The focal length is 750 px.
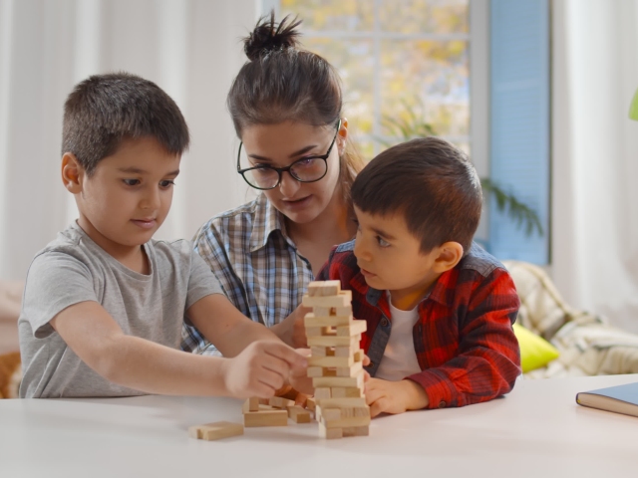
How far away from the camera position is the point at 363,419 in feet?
3.41

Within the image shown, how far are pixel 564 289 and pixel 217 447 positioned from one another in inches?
118

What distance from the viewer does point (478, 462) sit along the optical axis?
0.93 metres

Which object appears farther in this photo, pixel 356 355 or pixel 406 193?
pixel 406 193

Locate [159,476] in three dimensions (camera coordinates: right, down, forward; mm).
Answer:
(-186, 277, 868)

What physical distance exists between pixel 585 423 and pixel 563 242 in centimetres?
269

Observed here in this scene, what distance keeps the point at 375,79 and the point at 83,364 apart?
2911 mm

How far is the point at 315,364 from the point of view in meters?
1.03

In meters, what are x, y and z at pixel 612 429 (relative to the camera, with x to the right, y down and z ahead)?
(0.42, 0.27, 1.09)

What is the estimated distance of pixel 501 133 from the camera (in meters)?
3.98

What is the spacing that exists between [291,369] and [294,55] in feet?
3.00

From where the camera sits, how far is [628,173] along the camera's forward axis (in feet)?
12.1

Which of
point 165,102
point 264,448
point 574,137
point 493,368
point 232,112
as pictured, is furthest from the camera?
point 574,137

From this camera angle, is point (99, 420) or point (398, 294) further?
point (398, 294)

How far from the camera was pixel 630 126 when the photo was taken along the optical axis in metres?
3.67

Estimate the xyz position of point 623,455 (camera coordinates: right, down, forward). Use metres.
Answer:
(0.39, 0.28, 0.97)

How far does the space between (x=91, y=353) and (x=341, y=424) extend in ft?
1.34

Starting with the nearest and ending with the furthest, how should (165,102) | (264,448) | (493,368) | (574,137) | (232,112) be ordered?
1. (264,448)
2. (493,368)
3. (165,102)
4. (232,112)
5. (574,137)

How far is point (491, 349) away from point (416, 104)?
2.94 meters

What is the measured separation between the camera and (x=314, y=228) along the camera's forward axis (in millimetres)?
1969

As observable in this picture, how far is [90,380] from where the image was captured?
1395mm

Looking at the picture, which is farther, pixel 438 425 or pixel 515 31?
pixel 515 31

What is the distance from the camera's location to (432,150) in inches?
51.8
